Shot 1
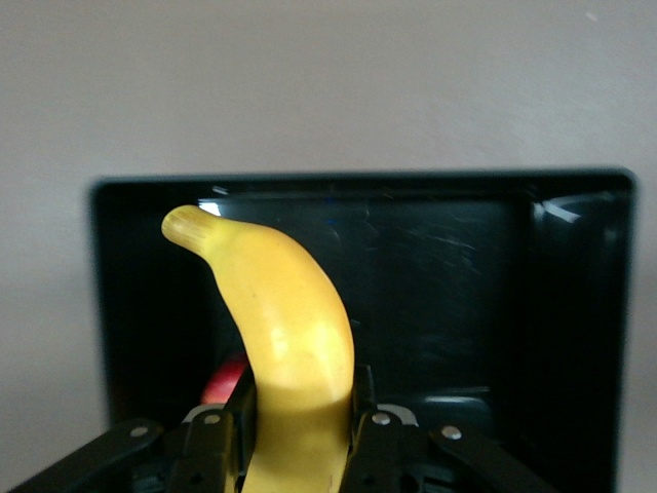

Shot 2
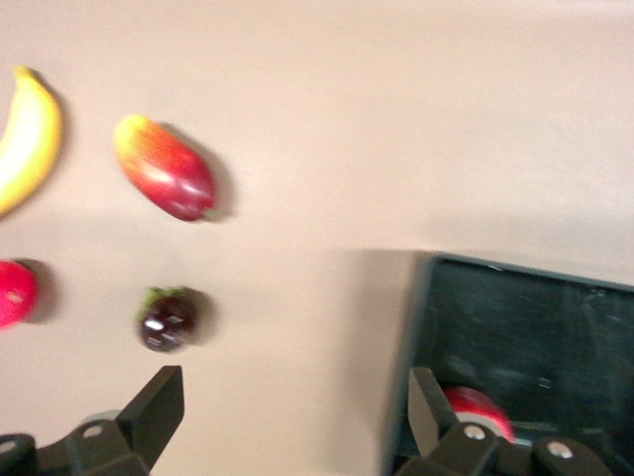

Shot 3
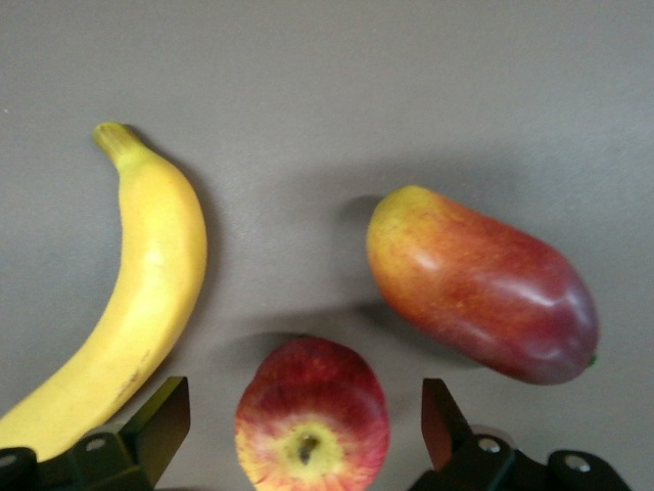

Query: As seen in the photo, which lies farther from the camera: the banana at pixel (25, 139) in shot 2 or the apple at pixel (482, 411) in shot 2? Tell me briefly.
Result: Looks like the banana.
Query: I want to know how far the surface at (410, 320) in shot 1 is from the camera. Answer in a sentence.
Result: It's roughly 33.5 centimetres from the lens.
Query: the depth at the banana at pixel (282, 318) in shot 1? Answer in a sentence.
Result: The banana at pixel (282, 318) in shot 1 sits about 13.3 centimetres away.
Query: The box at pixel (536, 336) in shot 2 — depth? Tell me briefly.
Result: Roughly 38.2 centimetres.
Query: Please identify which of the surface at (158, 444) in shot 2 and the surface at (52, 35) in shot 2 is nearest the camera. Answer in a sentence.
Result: Pretty sure it's the surface at (158, 444) in shot 2.
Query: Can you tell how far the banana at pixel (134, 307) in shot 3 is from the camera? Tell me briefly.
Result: Looks like 18.6 centimetres.
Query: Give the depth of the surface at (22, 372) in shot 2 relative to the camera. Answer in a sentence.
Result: It's about 45.3 centimetres away.
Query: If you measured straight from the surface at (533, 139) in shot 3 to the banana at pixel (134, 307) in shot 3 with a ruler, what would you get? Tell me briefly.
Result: About 22.2 centimetres apart.
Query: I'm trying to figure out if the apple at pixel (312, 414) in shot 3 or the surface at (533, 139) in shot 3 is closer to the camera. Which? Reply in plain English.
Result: The apple at pixel (312, 414) in shot 3, by the look of it.
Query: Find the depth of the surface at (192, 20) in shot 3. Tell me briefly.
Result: 20.6 centimetres.
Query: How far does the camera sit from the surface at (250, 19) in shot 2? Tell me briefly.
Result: Close to 38.3 centimetres.
